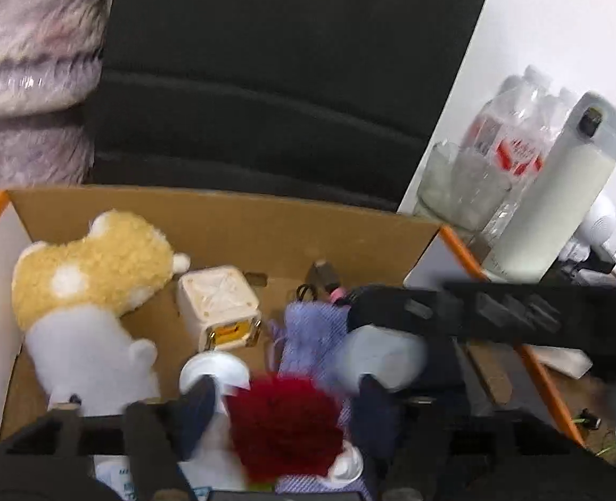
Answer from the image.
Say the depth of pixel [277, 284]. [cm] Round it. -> Around 30 cm.
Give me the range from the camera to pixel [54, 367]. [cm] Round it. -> Around 15 cm.
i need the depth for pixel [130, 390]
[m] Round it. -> Around 0.16 m.
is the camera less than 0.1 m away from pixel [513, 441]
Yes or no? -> Yes.
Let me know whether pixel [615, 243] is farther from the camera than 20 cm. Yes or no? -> Yes.
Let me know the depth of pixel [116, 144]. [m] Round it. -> Around 0.27 m.
